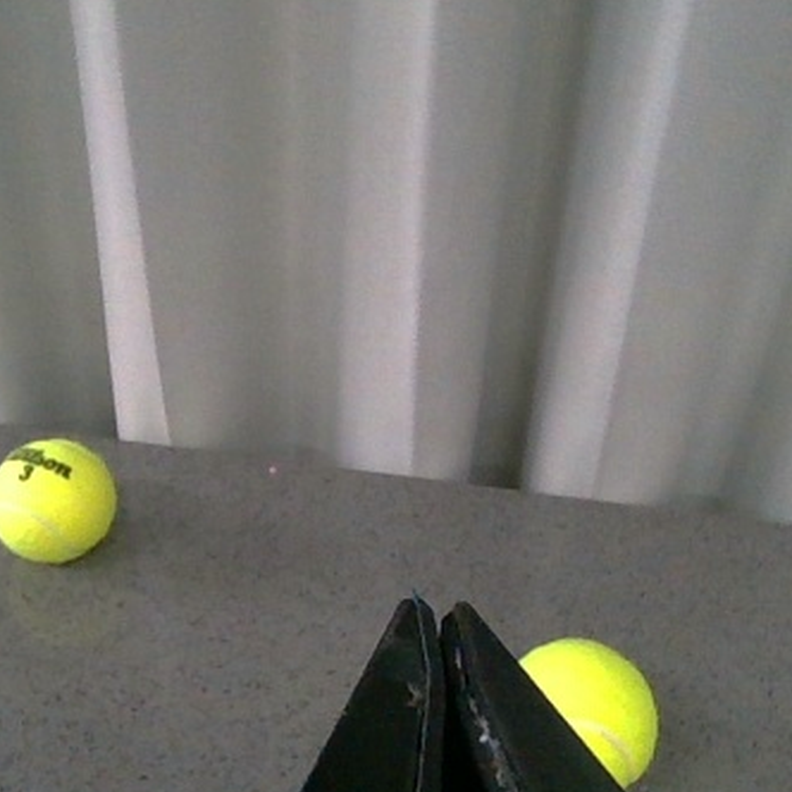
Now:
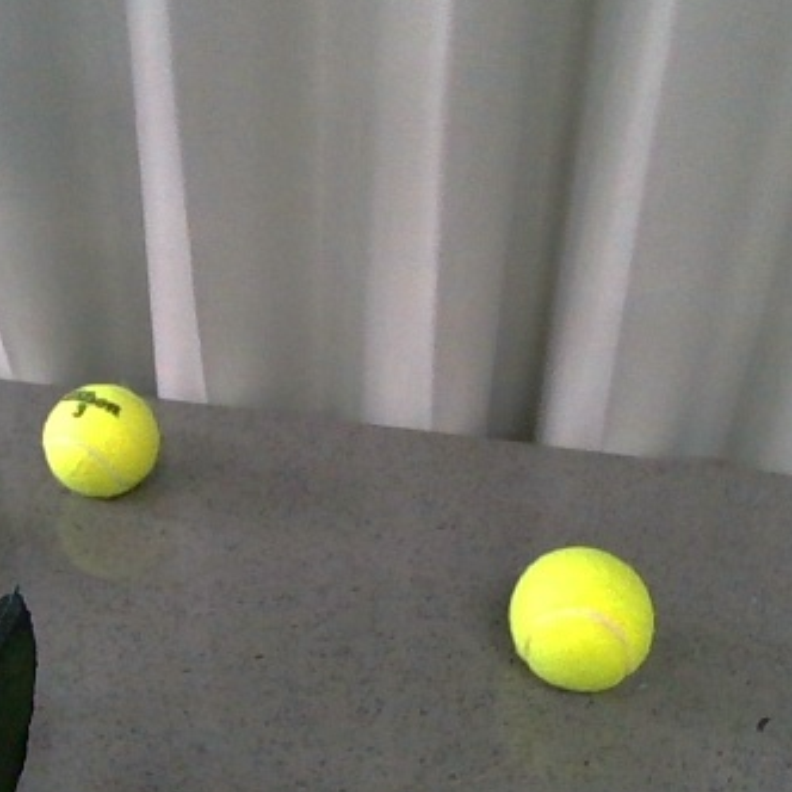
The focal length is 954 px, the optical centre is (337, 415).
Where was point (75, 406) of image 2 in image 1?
[21, 468]
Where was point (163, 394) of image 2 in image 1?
[123, 436]
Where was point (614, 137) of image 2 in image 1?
[613, 170]
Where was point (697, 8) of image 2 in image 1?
[709, 32]
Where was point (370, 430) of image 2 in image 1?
[347, 477]
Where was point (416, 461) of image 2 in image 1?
[395, 512]
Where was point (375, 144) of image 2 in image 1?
[350, 173]
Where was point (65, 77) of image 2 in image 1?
[6, 94]
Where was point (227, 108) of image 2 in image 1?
[186, 133]
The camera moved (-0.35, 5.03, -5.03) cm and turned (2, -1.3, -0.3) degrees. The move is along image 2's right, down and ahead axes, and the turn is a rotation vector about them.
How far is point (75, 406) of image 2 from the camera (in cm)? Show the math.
Match in image 1: (21, 468)
Lens distortion: small
Corrected for the turn = (21, 468) rotated by (-2, 1.3, 0.3) degrees = (44, 499)
Parallax in y = 499 - 406 = 93 px
Pixels from centre = 499 - 415 = 84 px
Depth = (focal length * move down - pixels from centre * move ahead) / parallax = (954 * 5.03 - 84 * (-5.03)) / 93 = (4798.62 - (-422.52)) / 93 = 5221.14 / 93 = 56.1 cm
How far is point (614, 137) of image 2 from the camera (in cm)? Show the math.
Match in image 1: (613, 170)
Lens distortion: small
Corrected for the turn = (613, 170) rotated by (-2, 1.3, 0.3) degrees = (635, 205)
Parallax in y = 205 - 137 = 68 px
Pixels from centre = 205 - 415 = -210 px
Depth = (focal length * move down - pixels from centre * move ahead) / parallax = (954 * 5.03 - (-210) * (-5.03)) / 68 = (4798.62 - 1056.3) / 68 = 3742.32 / 68 = 55.0 cm
